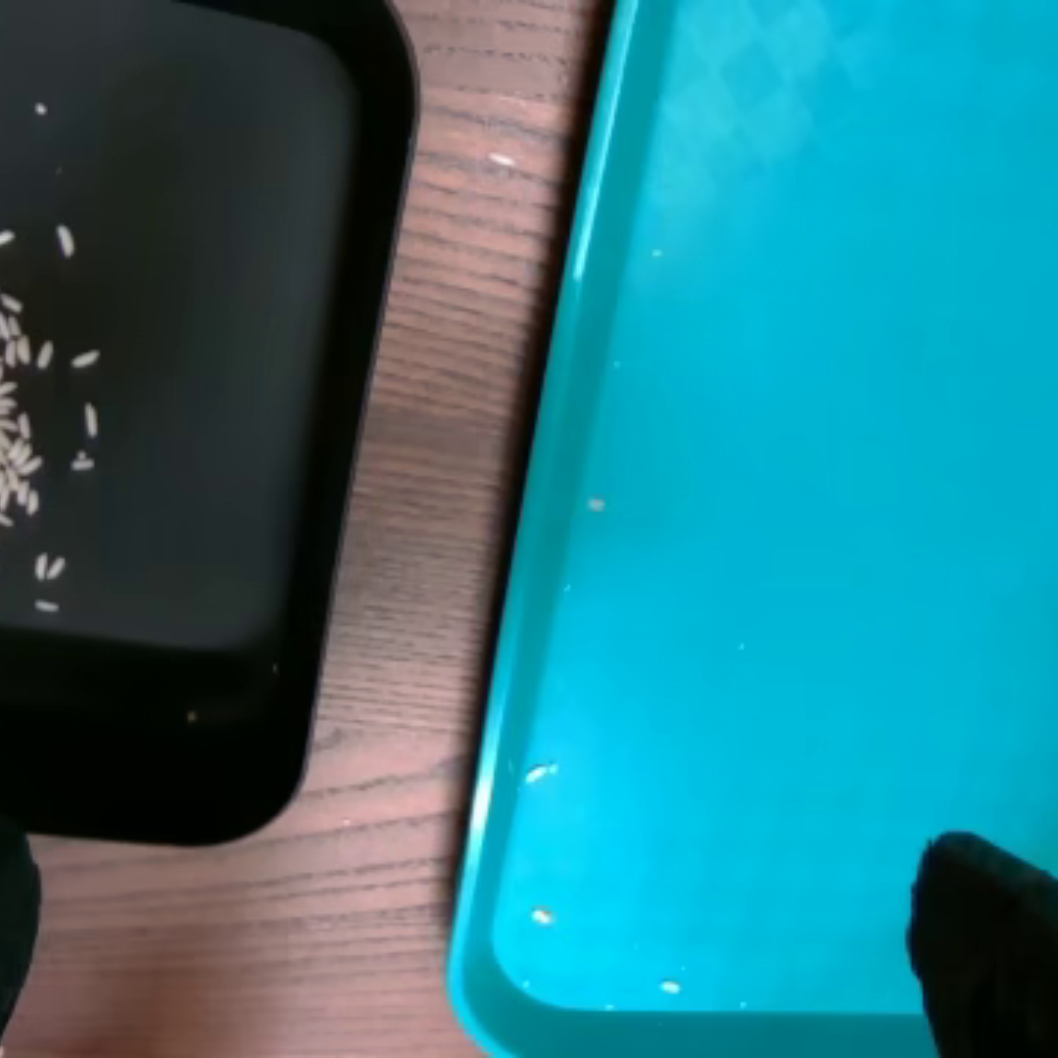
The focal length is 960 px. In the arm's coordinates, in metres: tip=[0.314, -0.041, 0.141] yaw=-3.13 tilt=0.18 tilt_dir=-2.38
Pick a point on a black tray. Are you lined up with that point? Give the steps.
Black tray: at (213, 157)
Where the gripper would land: (397, 470)
Offset right in the image ≈ -0.038 m
Offset up in the image ≈ 0.071 m
Image right, in the arm's axes = (cos(yaw), sin(yaw)) = (cos(-3.13), sin(-3.13)) = (-1.000, -0.012)
Image up, in the arm's axes = (-sin(yaw), cos(yaw)) = (0.012, -1.000)
Move = offset right × image right + offset up × image up = -0.038 × (-1.000, -0.012) + 0.071 × (0.012, -1.000) = (0.039, -0.071) m
New position = tip + move = (0.314, -0.041) + (0.039, -0.071) = (0.353, -0.112) m
Distance to move = √(0.039² + (-0.071)²) = 0.081 m
Lined up (within 0.02 m)? 0.081 ≥ 0.02, so no
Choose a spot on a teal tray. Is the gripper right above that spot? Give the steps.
Teal tray: at (962, 574)
Where the gripper would land: (397, 470)
Offset right in the image ≈ 0.154 m
Offset up in the image ≈ -0.033 m
Image right, in the arm's axes = (cos(yaw), sin(yaw)) = (cos(-3.13), sin(-3.13)) = (-1.000, -0.012)
Image up, in the arm's axes = (-sin(yaw), cos(yaw)) = (0.012, -1.000)
Move = offset right × image right + offset up × image up = 0.154 × (-1.000, -0.012) + (-0.033) × (0.012, -1.000) = (-0.154, 0.031) m
New position = tip + move = (0.314, -0.041) + (-0.154, 0.031) = (0.160, -0.010) m
Distance to move = √((-0.154)² + 0.031²) = 0.157 m
Lined up (within 0.02 m)? 0.157 ≥ 0.02, so no
